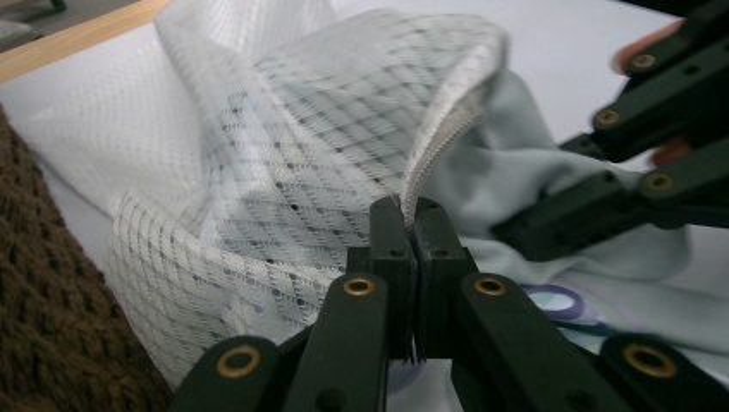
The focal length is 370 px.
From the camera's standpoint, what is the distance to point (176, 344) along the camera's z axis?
5.34 inches

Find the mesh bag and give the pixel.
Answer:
[301,129]

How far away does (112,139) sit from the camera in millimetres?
247

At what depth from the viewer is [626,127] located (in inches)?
4.54

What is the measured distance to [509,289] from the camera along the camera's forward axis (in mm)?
68

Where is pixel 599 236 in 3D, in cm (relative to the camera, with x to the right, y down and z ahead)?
(6.0, 0.8, 9.5)

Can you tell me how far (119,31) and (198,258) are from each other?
0.357 metres

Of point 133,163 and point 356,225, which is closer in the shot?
point 356,225

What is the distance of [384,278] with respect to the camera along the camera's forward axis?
7.7 cm

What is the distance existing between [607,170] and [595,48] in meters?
0.257

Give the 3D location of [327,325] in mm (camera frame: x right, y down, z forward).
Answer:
(-6, 19, 61)

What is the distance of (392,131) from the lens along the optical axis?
13.3 cm

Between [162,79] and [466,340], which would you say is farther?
[162,79]

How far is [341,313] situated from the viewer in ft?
0.209

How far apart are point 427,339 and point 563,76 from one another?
0.267m

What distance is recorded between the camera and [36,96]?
0.277m

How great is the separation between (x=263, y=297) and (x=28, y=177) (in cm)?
18.0

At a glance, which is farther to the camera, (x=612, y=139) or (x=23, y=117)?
(x=23, y=117)
